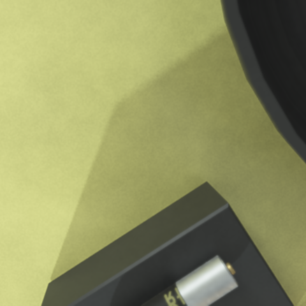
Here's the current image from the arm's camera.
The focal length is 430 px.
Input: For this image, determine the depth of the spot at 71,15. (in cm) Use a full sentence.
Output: The depth at the spot at 71,15 is 14.9 centimeters.
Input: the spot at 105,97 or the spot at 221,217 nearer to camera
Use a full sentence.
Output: From the camera's viewpoint, the closer of the spot at 105,97 and the spot at 221,217 is the spot at 221,217.
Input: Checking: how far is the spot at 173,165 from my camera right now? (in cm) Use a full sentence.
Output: From where the picture was taken, the spot at 173,165 is about 16.1 centimeters away.
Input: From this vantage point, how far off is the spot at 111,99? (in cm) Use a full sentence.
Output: The camera is separated from the spot at 111,99 by 15.5 centimeters.
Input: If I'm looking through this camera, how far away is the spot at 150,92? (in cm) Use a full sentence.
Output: The spot at 150,92 is at a depth of 15.6 centimeters.
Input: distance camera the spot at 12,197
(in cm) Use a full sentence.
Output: The camera is separated from the spot at 12,197 by 15.7 centimeters.
